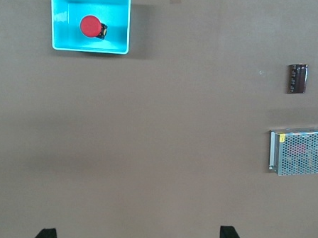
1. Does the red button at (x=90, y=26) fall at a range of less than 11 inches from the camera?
nope
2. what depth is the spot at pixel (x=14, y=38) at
About 22.9 inches.
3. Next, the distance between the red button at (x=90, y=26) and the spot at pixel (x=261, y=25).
Somewhere around 13.8 inches.
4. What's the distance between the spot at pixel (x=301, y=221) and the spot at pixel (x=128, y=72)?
Around 22.1 inches.
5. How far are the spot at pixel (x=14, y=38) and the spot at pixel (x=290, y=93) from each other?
Somewhere around 24.0 inches.
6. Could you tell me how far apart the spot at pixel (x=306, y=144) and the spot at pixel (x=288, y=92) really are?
Estimated: 4.8 inches.
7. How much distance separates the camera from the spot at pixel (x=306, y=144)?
Roughly 23.7 inches from the viewpoint.
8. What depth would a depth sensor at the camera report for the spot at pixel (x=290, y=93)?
Somewhere near 24.2 inches.
